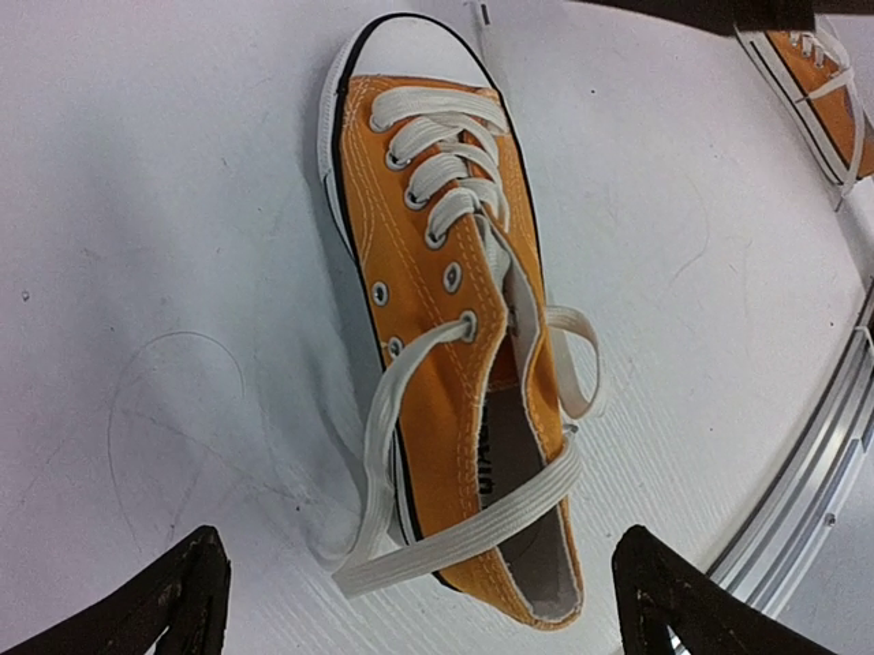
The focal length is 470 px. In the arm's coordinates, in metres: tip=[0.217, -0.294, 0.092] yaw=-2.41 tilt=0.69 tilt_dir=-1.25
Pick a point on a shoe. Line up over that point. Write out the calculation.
Shoe: at (471, 457)
Going straight down, the gripper lands at: (358, 484)
Error right in the image ≈ 0.023 m
Error up in the image ≈ 0.018 m
Image right, in the arm's axes = (cos(yaw), sin(yaw)) = (cos(-2.41), sin(-2.41)) = (-0.744, -0.668)
Image up, in the arm's axes = (-sin(yaw), cos(yaw)) = (0.668, -0.744)
Move = error right * image right + error up * image up = 0.023 * (-0.744, -0.668) + 0.018 * (0.668, -0.744) = (-0.005, -0.029) m
Target = tip + move = (0.217, -0.294) + (-0.005, -0.029) = (0.212, -0.323) m
Length of the move = sqrt((-0.005)^2 + (-0.029)^2) = 0.029 m
Already lined up (within 0.02 m)? 0.029 >= 0.02, so no
